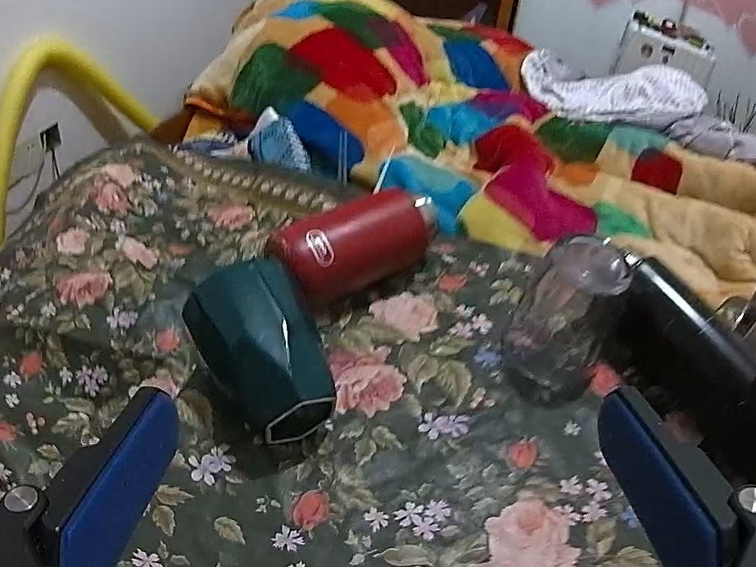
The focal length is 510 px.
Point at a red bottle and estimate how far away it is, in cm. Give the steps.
Location: (351, 247)
Opposite edges: (339, 204), (371, 285)
Size in pixels = sqrt((371 - 339)**2 + (285 - 204)**2) = 87 px
Real size ~ 5.9 cm
Distance from the camera = focal length * real size / size in pixels = 510 * 5.9 / 87 = 34.6 cm
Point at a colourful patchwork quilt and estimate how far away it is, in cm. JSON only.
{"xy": [470, 115], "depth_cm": 82.2}
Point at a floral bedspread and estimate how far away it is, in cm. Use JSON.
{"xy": [388, 542], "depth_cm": 22.5}
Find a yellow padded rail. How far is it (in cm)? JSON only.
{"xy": [20, 115], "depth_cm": 91.3}
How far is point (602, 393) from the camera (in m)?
0.307
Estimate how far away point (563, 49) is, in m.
1.937
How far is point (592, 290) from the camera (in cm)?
26.9
